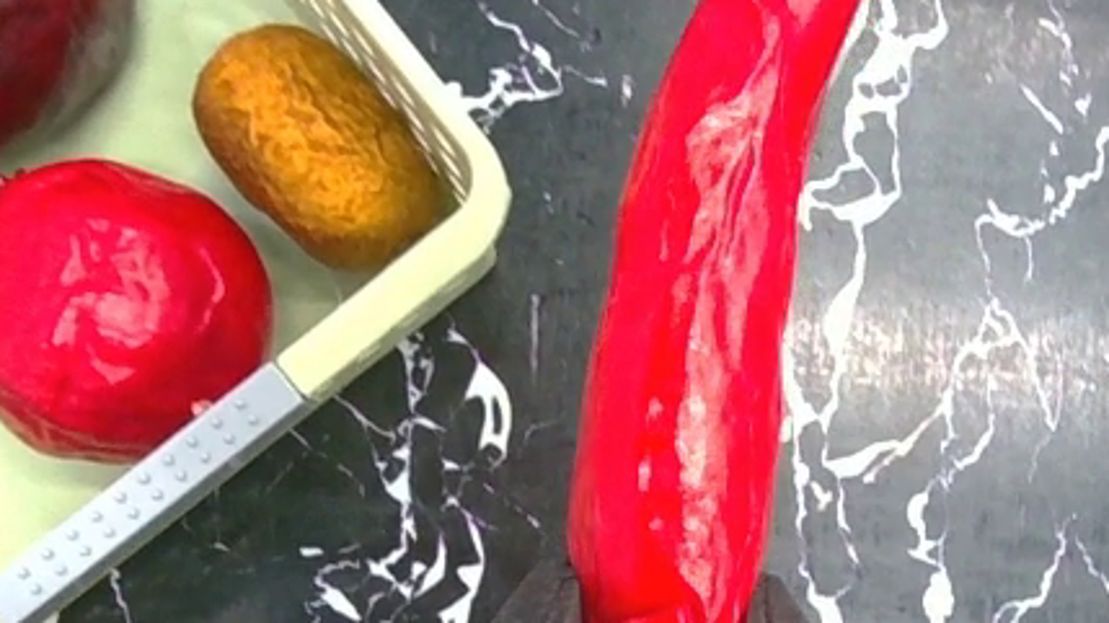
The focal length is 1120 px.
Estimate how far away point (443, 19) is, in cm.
32.5
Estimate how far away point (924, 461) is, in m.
0.326
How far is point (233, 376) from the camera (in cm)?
27.0
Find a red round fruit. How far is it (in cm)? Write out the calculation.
Position in the image: (102, 283)
Edge pixels: (57, 456), (151, 174)
Apparent span = sqrt((151 - 57)^2 + (456 - 174)^2) = 297 px
Real span: about 7.0 cm
Distance = focal length * real span / apparent span = 1120 * 7.0 / 297 = 26.4 cm
